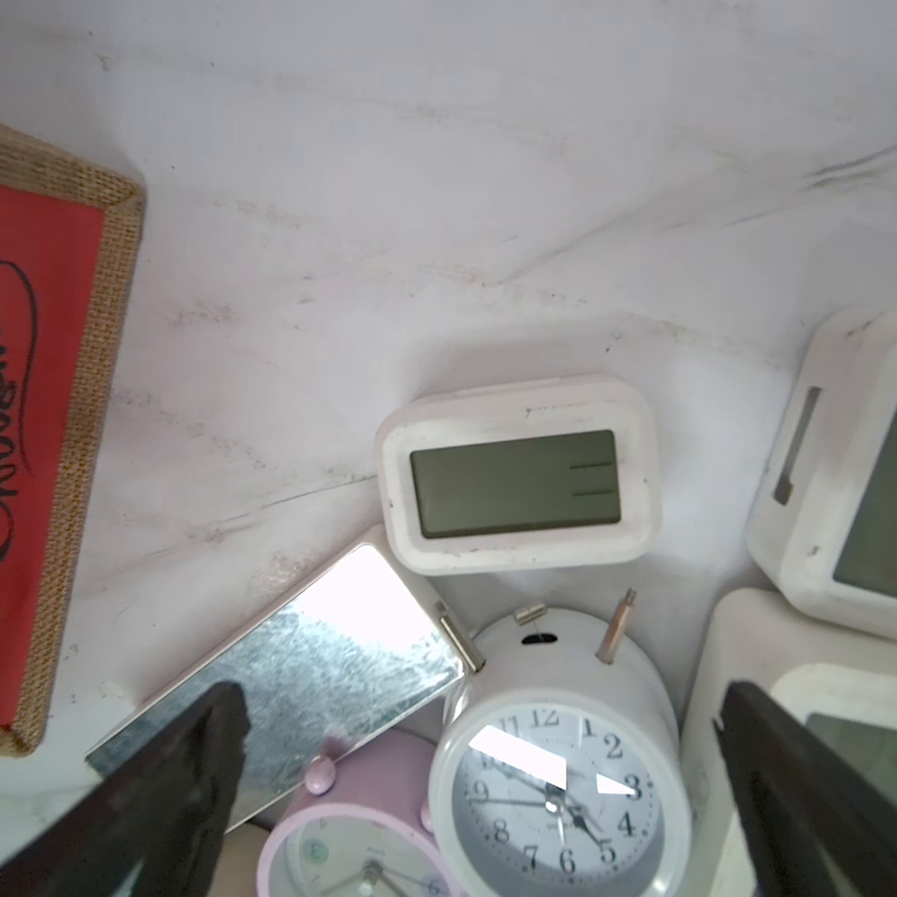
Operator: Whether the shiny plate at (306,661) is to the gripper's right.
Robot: No
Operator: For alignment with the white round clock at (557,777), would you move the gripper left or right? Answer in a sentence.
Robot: Measured against the claw, the white round clock at (557,777) lies right.
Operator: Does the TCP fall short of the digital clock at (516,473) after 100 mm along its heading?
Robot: No
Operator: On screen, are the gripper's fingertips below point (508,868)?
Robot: No.
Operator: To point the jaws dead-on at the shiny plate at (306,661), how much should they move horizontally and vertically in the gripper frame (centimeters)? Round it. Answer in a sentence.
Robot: The in-plane displacement from the gripper axis to the shiny plate at (306,661) amounts to 7 cm to the left and 7 cm down.
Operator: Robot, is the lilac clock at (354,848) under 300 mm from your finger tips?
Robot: Yes
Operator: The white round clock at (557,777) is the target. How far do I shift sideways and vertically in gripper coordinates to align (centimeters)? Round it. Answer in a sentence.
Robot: To line the gripper up with the white round clock at (557,777) in its own frame, it should move 2 cm to the right and 8 cm down.
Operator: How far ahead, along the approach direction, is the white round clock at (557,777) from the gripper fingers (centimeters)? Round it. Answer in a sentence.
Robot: The fingertips would draw even with the white round clock at (557,777) after a forward move of 4 cm.
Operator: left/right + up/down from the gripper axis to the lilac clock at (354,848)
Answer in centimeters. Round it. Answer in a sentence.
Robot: The in-plane displacement from the gripper axis to the lilac clock at (354,848) amounts to 5 cm to the left and 14 cm down.
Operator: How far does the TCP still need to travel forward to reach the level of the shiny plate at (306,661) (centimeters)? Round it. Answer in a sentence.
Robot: The along-axis distance from the fingertips to the shiny plate at (306,661) works out to 7 cm.
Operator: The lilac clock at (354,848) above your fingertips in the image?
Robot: No.
